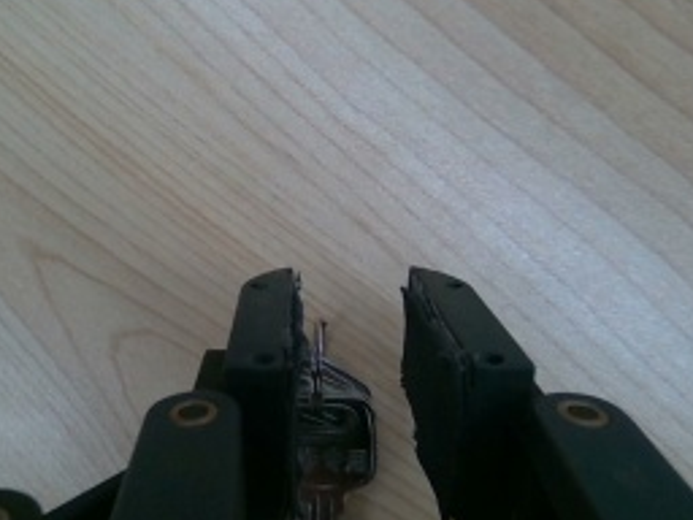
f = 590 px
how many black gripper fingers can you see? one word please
two
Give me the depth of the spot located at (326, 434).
About 0.106 metres.
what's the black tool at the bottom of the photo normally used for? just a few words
gripping and picking things up
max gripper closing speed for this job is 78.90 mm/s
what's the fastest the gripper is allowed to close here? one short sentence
the gripper can close at up to 78.90 mm/s.
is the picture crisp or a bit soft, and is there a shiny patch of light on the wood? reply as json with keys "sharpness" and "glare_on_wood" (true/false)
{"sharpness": "a bit soft", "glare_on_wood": true}
